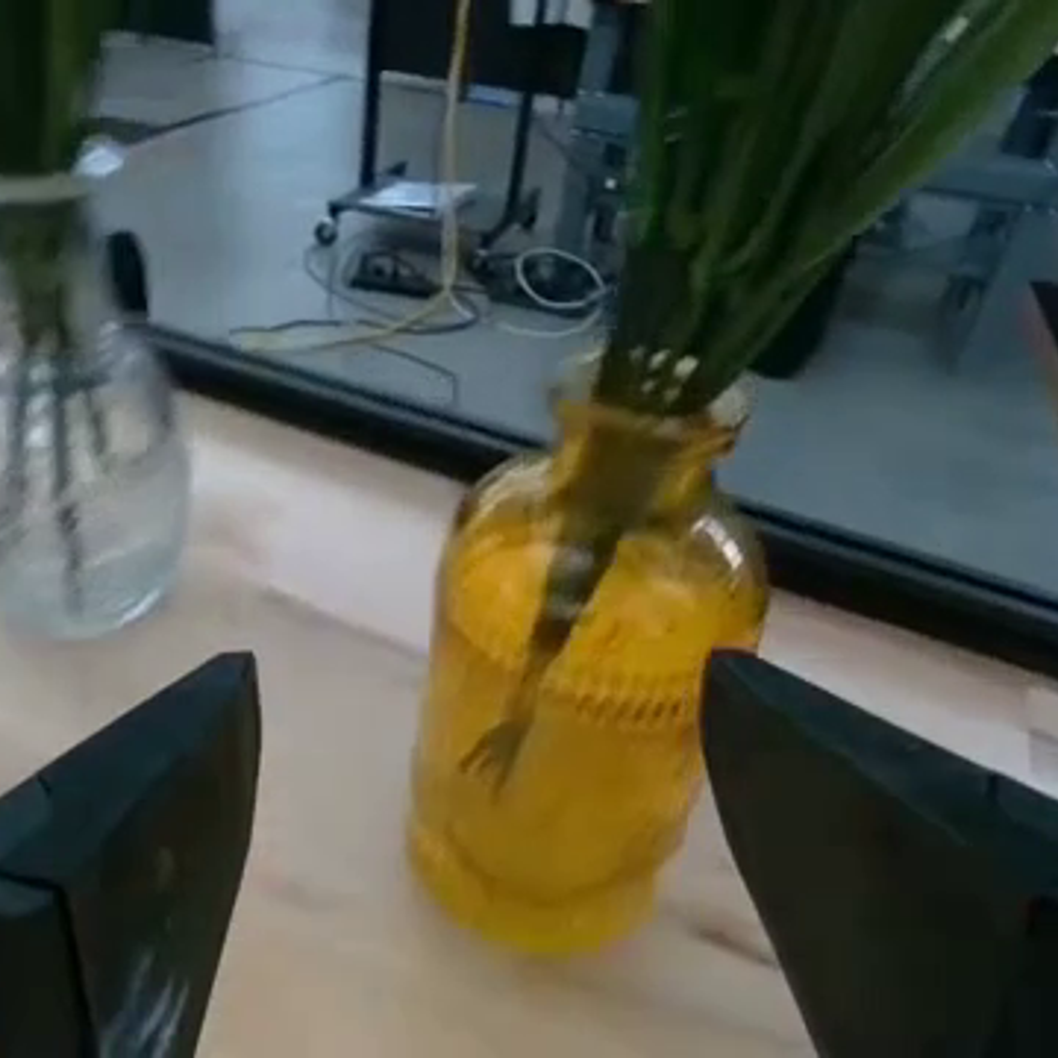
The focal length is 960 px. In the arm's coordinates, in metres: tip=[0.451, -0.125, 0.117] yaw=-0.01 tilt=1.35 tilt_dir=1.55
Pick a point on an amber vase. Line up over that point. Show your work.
Amber vase: at (583, 706)
Going straight down, the gripper lands: below the image
Gap right in the image ≈ 0.025 m
Gap up in the image ≈ 0.047 m
Image right, in the arm's axes = (cos(yaw), sin(yaw)) = (cos(-0.01), sin(-0.01)) = (1.000, -0.010)
Image up, in the arm's axes = (-sin(yaw), cos(yaw)) = (0.010, 1.000)
Move = gap right * image right + gap up * image up = 0.025 * (1.000, -0.010) + 0.047 * (0.010, 1.000) = (0.025, 0.047) m
New position = tip + move = (0.451, -0.125) + (0.025, 0.047) = (0.476, -0.078) m
Distance to move = sqrt(0.025^2 + 0.047^2) = 0.053 m
Lined up to begin with (within 0.02 m)? 0.053 >= 0.02, so no
